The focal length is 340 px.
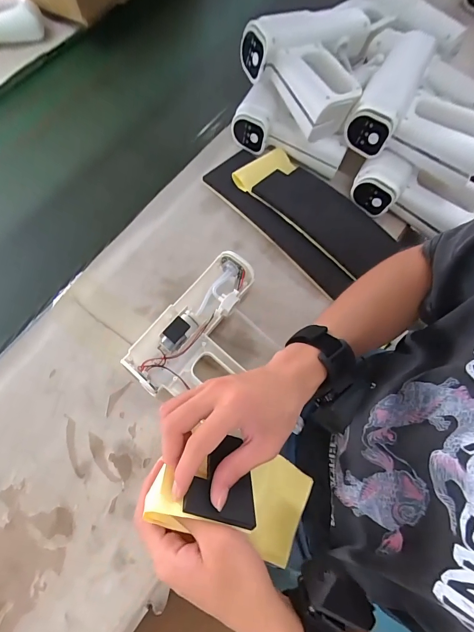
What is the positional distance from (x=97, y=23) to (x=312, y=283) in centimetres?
67.2

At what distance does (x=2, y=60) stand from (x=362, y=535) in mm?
995

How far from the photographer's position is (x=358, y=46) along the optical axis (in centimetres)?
64.1

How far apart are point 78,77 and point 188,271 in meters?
0.563

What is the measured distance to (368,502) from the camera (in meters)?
0.356

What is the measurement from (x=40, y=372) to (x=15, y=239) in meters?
0.278

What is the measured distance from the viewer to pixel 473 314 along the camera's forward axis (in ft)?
1.064

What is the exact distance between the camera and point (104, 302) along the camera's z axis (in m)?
0.473

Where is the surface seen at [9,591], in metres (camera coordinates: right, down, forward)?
(-0.254, 0.309, 0.312)

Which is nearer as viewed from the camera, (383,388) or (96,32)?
(383,388)

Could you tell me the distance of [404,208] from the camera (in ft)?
1.795

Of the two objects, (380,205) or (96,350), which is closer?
(96,350)

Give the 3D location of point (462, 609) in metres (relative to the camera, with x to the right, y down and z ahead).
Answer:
(0.141, 0.189, 0.202)

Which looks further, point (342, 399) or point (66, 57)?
point (66, 57)

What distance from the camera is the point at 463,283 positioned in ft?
1.132

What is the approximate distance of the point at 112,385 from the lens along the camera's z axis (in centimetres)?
42.3

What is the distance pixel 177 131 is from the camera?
0.910 m

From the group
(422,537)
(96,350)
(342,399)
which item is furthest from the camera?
(96,350)

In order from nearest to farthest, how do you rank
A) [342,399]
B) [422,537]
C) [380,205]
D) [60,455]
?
[422,537] → [342,399] → [60,455] → [380,205]

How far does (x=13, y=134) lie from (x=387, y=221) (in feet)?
2.094

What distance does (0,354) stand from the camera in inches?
16.96

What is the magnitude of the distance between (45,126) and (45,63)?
0.164m

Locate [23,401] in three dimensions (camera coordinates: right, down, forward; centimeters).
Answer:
(-27.6, 11.5, 39.9)
